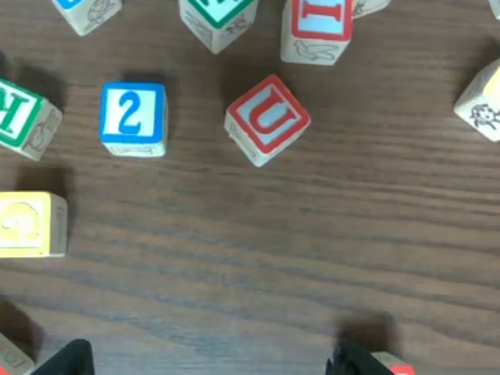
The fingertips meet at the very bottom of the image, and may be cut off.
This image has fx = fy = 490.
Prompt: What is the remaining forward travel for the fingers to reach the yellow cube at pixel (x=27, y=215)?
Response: 12.6 centimeters

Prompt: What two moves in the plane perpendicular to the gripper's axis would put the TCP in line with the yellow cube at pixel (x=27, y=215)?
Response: 8.3 centimeters to the left, then 3.3 centimeters down

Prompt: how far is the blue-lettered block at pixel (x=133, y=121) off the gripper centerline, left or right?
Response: 3.5 centimeters to the left

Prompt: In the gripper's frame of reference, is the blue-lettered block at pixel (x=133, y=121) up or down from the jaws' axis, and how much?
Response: 0.4 centimeters up

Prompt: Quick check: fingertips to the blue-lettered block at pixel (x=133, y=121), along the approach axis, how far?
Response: 15.1 centimeters

